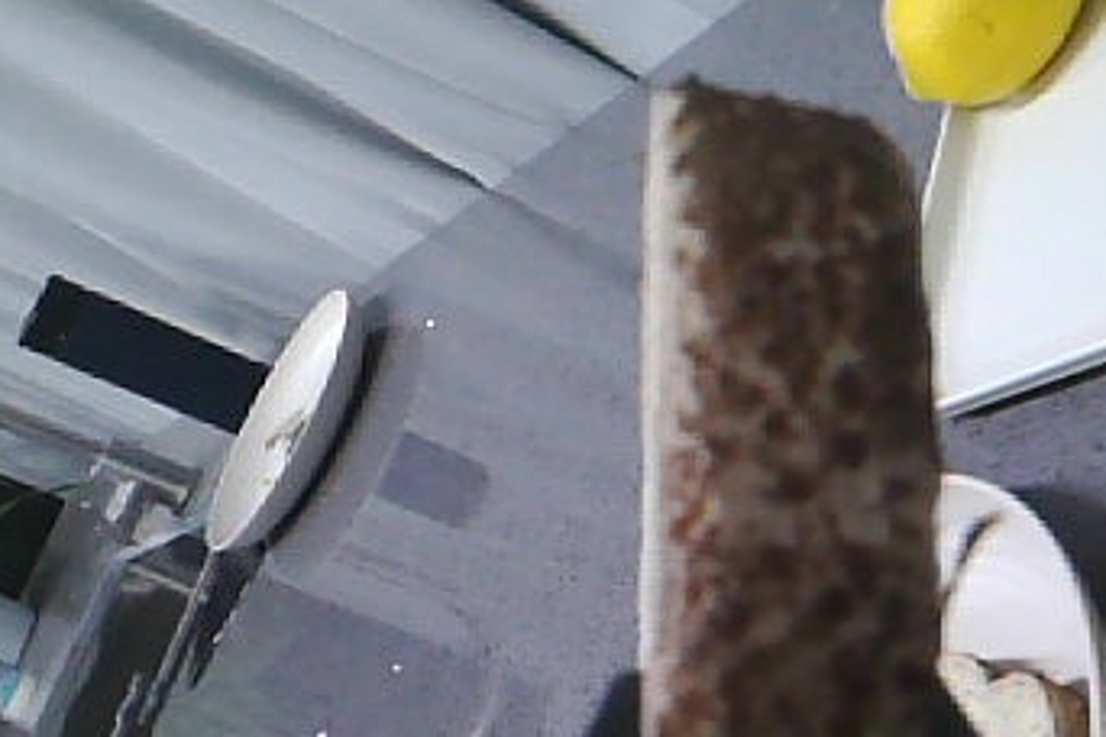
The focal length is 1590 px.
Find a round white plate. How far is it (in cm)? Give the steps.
Location: (295, 415)
Endpoints: (231, 546), (351, 306)
Size in the image = √((351 − 231)² + (546 − 306)²) = 268 px
True size ≈ 19.9 cm
Depth = focal length × true size ÷ size in the image = 1590 × 19.9 ÷ 268 = 118.1 cm
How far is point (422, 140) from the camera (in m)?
1.115
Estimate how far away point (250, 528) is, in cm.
117.1
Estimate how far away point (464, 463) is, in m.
0.901
